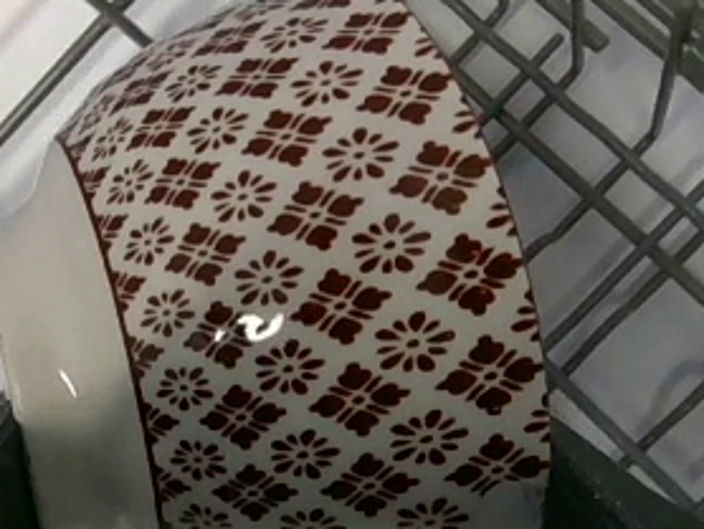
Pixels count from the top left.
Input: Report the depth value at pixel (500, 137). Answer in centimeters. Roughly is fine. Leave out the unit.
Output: 30
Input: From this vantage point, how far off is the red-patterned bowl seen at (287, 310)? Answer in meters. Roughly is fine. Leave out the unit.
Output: 0.11
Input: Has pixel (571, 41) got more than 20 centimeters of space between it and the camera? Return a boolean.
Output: true
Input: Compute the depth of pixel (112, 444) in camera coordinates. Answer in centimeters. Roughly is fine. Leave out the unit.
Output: 12
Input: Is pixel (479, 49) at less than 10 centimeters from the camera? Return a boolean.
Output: false
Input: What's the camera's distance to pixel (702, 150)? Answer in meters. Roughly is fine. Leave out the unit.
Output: 0.28
